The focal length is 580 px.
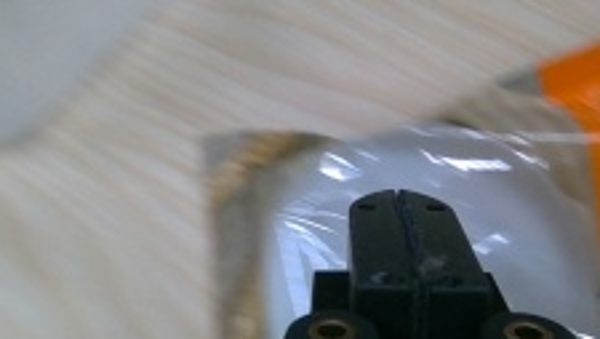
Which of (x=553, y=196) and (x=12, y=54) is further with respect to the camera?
(x=12, y=54)

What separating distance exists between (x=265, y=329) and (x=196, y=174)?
5.7 centimetres

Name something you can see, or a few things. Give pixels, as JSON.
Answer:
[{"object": "clear packet", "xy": [521, 206]}]

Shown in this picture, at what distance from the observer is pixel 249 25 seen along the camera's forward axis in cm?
22.4

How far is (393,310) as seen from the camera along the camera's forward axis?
75 mm

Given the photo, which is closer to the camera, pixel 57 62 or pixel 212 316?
pixel 212 316

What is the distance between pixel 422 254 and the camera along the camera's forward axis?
0.084 meters

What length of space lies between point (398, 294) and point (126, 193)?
5.34 inches

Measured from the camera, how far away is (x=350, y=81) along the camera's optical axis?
212 millimetres

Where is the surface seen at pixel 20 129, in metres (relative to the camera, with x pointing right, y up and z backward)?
(-0.094, 0.013, -0.202)

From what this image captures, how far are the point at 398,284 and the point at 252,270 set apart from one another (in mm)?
107

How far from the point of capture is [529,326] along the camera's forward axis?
0.230ft

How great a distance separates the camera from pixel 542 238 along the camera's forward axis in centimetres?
17.7

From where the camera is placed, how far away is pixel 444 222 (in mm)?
96

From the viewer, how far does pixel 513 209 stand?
18.2cm

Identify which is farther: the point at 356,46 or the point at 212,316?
the point at 356,46

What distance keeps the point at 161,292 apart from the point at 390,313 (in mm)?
115

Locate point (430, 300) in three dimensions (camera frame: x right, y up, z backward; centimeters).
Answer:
(1.7, -1.7, -7.4)
